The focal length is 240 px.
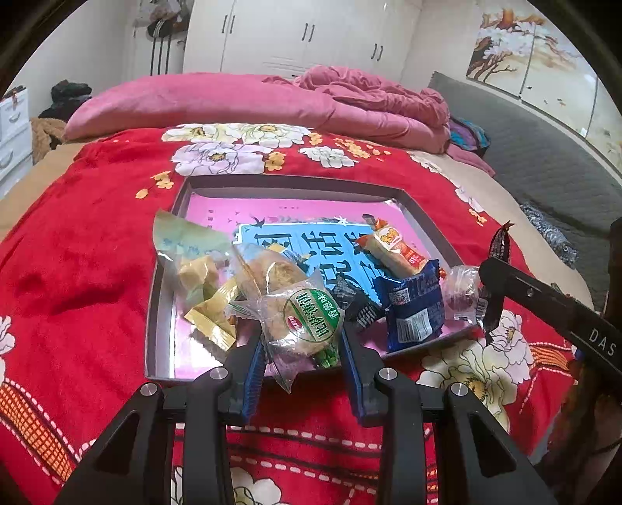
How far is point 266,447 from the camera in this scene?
0.115 meters

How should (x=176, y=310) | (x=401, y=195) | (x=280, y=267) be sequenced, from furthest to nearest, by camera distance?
(x=401, y=195) > (x=176, y=310) > (x=280, y=267)

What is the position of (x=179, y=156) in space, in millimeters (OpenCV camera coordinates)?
(-199, -173, 311)

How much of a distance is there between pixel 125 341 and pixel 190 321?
0.187 ft

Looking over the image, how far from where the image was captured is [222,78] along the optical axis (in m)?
0.486

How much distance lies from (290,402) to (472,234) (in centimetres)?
38.1

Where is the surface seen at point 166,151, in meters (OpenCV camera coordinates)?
(-0.230, -0.189, 0.314)

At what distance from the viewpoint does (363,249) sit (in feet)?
0.842

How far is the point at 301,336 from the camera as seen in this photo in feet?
0.332

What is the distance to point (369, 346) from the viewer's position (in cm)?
17.8

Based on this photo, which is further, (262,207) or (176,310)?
(262,207)

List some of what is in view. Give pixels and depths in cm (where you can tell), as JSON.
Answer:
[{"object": "green label", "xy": [306, 322], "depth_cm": 10.4}, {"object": "red flowered bedspread", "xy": [78, 253]}]

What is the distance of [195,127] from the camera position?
15.91 inches

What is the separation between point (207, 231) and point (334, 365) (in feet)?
0.524

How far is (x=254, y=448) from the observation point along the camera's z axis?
0.370ft

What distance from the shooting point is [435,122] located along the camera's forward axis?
0.777 m

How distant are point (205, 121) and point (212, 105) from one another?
44 millimetres

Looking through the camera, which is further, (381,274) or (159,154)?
(159,154)
